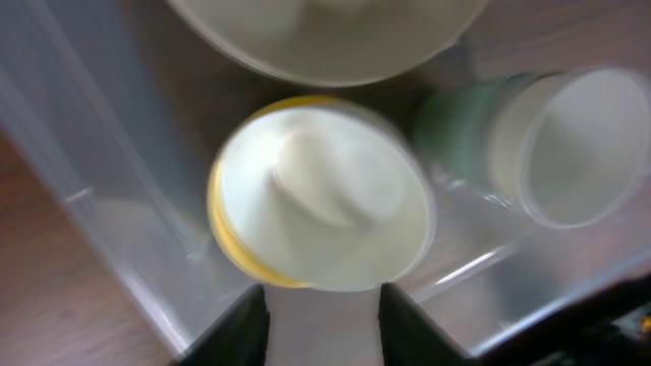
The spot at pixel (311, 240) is fifty-seven millimetres above the table.
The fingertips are one hundred sixty-nine millimetres off the table.
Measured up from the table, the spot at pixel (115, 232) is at zero millimetres.
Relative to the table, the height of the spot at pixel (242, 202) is fifty-nine millimetres.
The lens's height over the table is two hundred fifty millimetres.
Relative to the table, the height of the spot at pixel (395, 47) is fifty-nine millimetres.
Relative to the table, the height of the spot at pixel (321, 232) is fifty-five millimetres.
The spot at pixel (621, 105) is one hundred twenty-five millimetres above the table.
